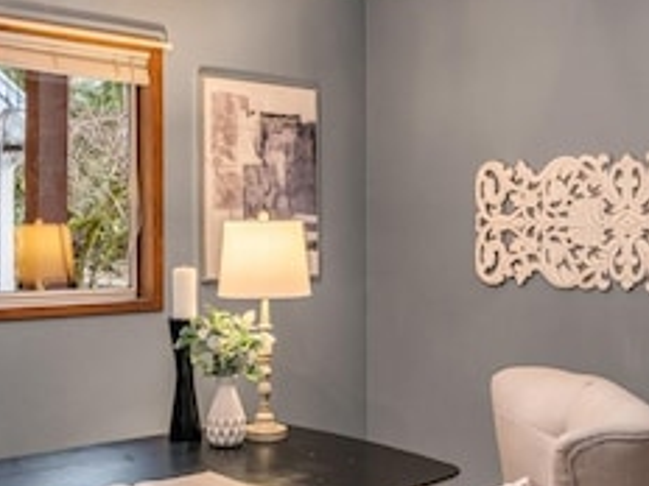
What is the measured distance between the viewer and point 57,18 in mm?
3187

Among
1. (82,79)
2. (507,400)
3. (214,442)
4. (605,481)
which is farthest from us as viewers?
(82,79)

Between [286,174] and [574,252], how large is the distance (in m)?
1.15

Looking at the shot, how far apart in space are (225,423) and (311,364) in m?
1.21

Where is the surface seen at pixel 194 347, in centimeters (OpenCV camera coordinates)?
(-37, 30, 274)

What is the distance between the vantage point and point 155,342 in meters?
3.43

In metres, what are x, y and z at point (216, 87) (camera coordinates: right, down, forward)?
(-0.40, -0.57, 3.65)

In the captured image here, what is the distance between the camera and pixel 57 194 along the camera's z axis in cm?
329

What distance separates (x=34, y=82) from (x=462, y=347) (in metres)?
1.86

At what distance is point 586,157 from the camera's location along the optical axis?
342 cm

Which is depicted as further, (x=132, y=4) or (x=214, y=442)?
(x=132, y=4)

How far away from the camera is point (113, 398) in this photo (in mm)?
3303

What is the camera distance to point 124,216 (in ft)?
11.3

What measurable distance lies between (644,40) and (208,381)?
194 cm

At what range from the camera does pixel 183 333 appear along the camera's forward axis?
2759 millimetres

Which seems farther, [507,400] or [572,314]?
[572,314]

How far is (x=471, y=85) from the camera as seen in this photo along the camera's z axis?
3.81 m

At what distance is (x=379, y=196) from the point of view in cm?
415

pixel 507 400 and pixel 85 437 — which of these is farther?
pixel 85 437

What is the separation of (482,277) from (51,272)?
159 cm

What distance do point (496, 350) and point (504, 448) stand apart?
135cm

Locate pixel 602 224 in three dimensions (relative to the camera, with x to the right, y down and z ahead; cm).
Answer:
(94, -6, 337)

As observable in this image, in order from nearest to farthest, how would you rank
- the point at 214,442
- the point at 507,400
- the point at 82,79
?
the point at 507,400
the point at 214,442
the point at 82,79
